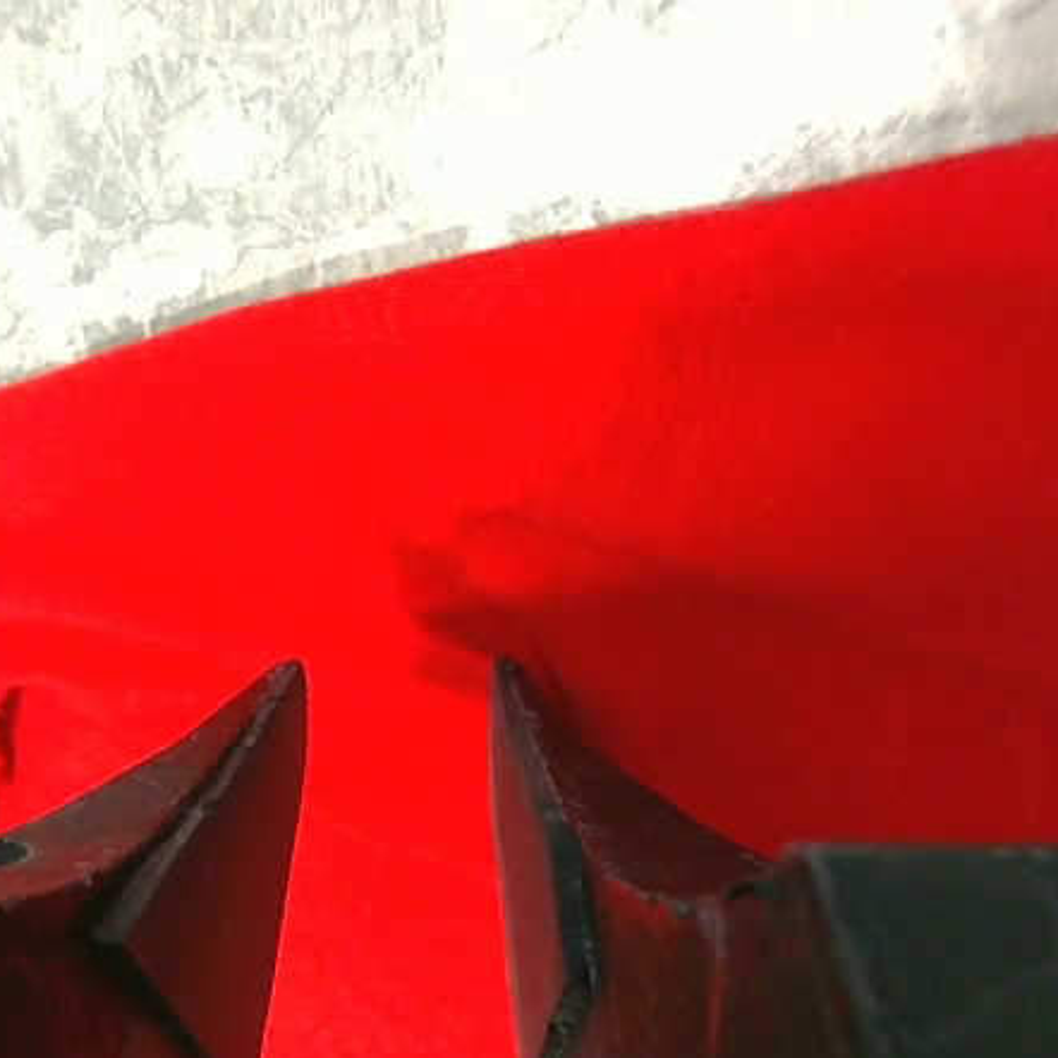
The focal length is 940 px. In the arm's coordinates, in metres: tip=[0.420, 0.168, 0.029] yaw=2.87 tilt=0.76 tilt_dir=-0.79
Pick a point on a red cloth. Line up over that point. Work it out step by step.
Red cloth: at (795, 477)
Where the gripper would land: (437, 656)
Gap right in the image ≈ 0.051 m
Gap up in the image ≈ 0.047 m
Image right, in the arm's axes = (cos(yaw), sin(yaw)) = (cos(2.87), sin(2.87)) = (-0.963, 0.268)
Image up, in the arm's axes = (-sin(yaw), cos(yaw)) = (-0.268, -0.963)
Move = gap right × image right + gap up × image up = 0.051 × (-0.963, 0.268) + 0.047 × (-0.268, -0.963) = (-0.062, -0.032) m
Goal = tip + move = (0.420, 0.168) + (-0.062, -0.032) = (0.358, 0.136) m
Length of the move = √((-0.062)² + (-0.032)²) = 0.070 m
Lined up already (within 0.02 m)? 0.070 ≥ 0.02, so no
